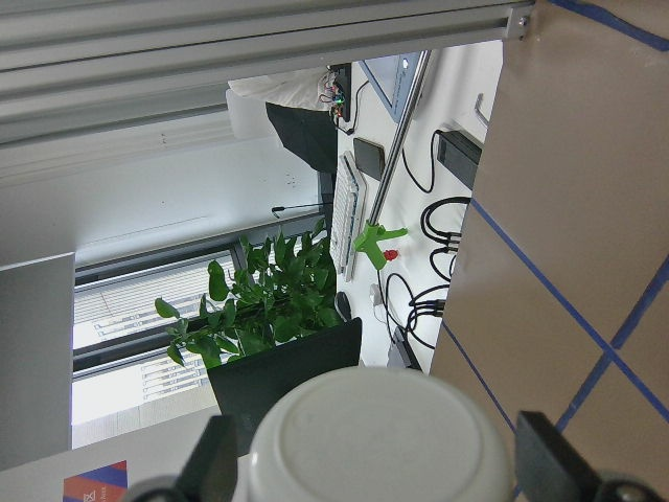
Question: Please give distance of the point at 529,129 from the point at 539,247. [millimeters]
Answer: Roughly 119 millimeters.

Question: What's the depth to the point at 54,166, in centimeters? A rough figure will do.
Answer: Roughly 323 centimeters.

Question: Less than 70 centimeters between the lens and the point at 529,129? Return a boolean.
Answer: True

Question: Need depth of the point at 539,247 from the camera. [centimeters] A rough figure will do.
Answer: Roughly 50 centimeters.

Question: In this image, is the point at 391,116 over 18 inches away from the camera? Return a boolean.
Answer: True

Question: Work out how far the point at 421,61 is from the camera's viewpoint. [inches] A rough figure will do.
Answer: Roughly 27 inches.

